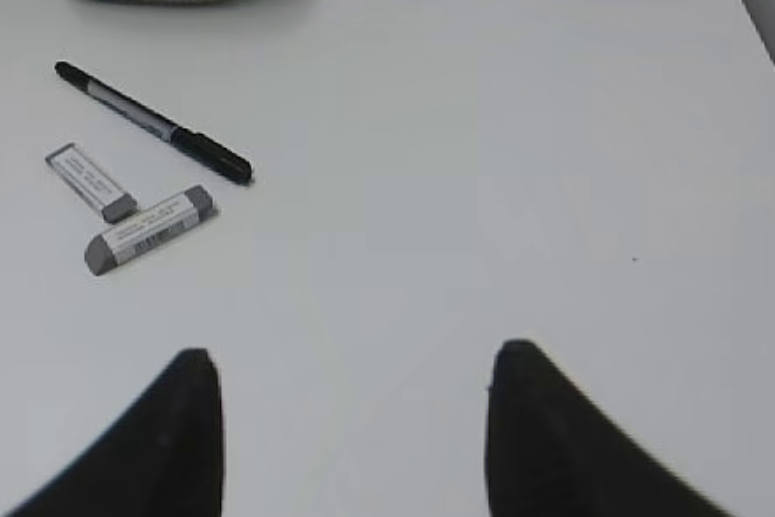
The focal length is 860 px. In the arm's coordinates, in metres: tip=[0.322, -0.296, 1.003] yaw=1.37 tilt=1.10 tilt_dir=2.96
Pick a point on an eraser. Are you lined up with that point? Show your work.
Eraser: at (173, 217)
Where the gripper would land, going straight down: below the image
Gap right in the image ≈ -0.091 m
Gap up in the image ≈ 0.208 m
Image right, in the arm's axes = (cos(yaw), sin(yaw)) = (cos(1.37), sin(1.37)) = (0.199, 0.980)
Image up, in the arm's axes = (-sin(yaw), cos(yaw)) = (-0.980, 0.199)
Move = gap right * image right + gap up * image up = -0.091 * (0.199, 0.980) + 0.208 * (-0.980, 0.199) = (-0.222, -0.048) m
Target = tip + move = (0.322, -0.296) + (-0.222, -0.048) = (0.100, -0.344) m
Distance to move = sqrt((-0.222)^2 + (-0.048)^2) = 0.227 m
Lined up (within 0.02 m)? 0.227 >= 0.02, so no
